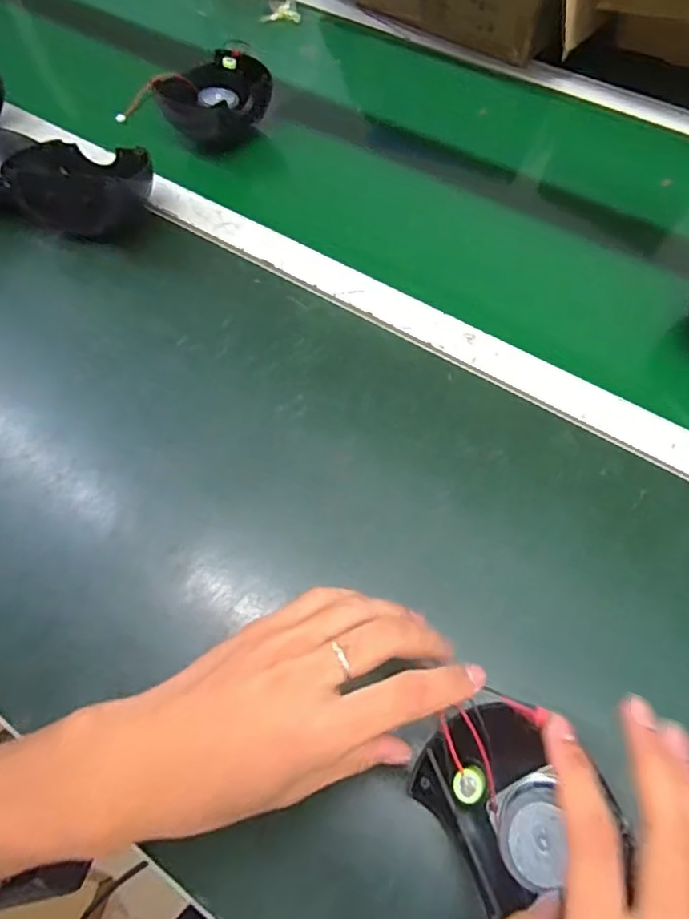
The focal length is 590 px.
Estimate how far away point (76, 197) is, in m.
0.559
